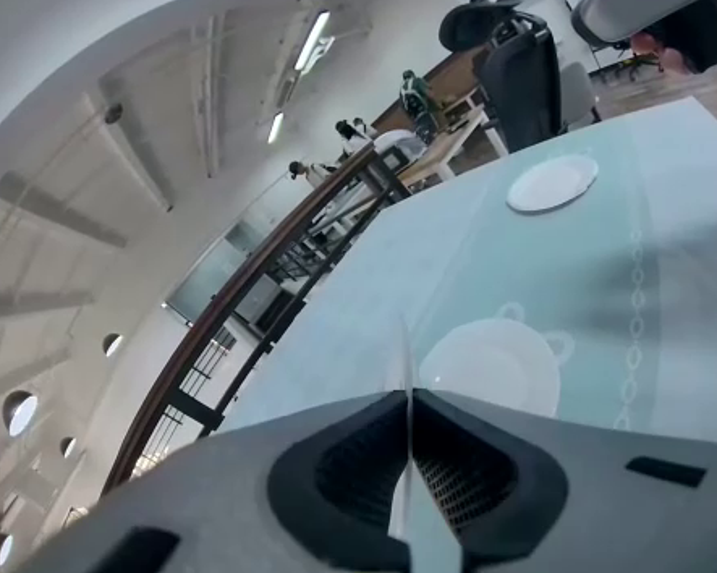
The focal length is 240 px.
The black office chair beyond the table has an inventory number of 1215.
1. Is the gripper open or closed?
The gripper is closed, with its fingertips meeting around a thin object.
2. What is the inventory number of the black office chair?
1215
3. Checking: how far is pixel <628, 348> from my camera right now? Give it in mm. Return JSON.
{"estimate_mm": 116}
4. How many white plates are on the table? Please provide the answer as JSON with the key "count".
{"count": 2}
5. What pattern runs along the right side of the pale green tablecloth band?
A chain of white ovals
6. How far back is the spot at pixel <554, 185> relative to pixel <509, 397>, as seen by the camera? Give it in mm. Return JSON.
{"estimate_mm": 113}
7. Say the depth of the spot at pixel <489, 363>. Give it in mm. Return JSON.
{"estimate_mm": 206}
